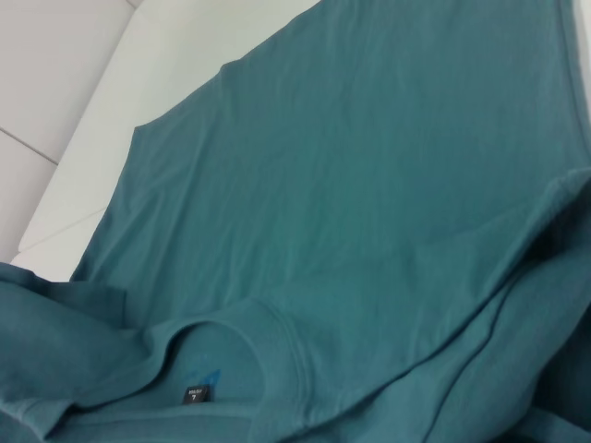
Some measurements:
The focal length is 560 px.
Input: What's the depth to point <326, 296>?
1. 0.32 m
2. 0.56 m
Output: 1.
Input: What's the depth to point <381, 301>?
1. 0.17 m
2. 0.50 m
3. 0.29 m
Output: 3.
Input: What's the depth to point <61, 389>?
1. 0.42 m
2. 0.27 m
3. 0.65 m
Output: 1.
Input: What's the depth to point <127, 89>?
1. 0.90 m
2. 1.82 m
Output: 1.
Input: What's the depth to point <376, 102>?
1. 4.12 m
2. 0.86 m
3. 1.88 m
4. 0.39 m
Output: 4.
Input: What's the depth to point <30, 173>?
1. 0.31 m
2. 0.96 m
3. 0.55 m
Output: 2.
